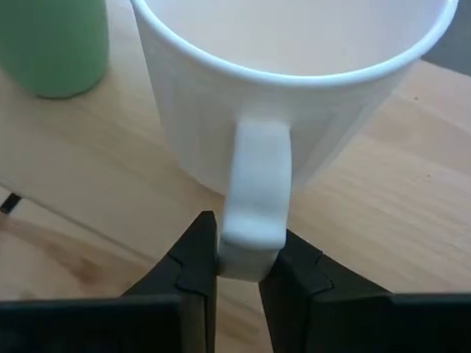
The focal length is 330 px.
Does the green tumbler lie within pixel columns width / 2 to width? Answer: no
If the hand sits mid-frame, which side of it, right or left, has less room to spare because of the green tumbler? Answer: left
